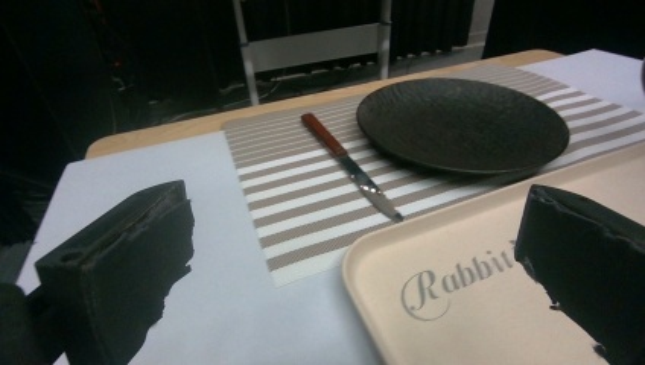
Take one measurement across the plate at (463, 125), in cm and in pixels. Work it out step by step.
Actual size: about 20.2 cm
Opposite edges: (356, 114), (568, 137)
Size in pixels = sqrt((568 - 356)^2 + (137 - 114)^2) = 213 px
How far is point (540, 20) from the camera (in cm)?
124.9
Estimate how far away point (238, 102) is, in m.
1.958
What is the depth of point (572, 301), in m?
0.072
